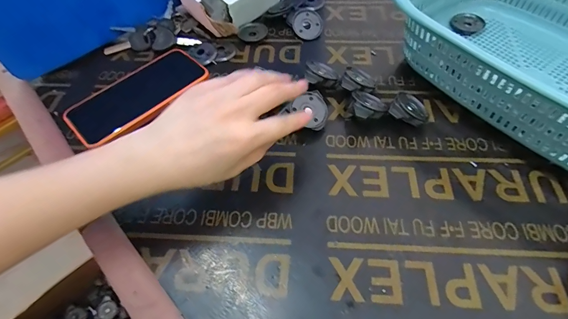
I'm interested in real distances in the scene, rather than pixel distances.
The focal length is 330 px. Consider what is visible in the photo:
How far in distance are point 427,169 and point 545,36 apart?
0.280 meters

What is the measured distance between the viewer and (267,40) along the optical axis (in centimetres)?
46.7

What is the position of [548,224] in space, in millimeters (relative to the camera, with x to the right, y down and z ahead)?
(243, 60, 303)

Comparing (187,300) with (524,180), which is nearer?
(187,300)

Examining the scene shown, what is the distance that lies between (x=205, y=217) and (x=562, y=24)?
1.691 ft

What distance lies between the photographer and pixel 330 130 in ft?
1.235

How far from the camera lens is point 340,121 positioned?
1.264 feet

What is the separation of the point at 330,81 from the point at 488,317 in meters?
0.280

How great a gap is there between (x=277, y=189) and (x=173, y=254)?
0.372ft

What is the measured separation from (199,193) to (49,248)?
0.554 metres

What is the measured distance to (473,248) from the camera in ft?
0.962

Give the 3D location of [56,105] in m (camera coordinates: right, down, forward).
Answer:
(-0.281, -0.067, 0.407)

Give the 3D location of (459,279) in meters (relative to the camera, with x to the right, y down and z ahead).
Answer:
(0.147, 0.101, 0.278)

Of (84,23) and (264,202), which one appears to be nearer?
(264,202)

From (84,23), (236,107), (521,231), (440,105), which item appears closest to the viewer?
(236,107)

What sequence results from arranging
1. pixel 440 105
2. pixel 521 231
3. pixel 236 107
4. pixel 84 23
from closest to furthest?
pixel 236 107 → pixel 521 231 → pixel 440 105 → pixel 84 23

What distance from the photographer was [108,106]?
15.82 inches

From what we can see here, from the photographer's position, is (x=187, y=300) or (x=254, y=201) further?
(x=254, y=201)

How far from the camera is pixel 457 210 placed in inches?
12.36

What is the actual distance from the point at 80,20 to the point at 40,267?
524 mm

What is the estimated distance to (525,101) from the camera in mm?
345

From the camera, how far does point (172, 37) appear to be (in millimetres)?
465

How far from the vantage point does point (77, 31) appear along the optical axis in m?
0.469
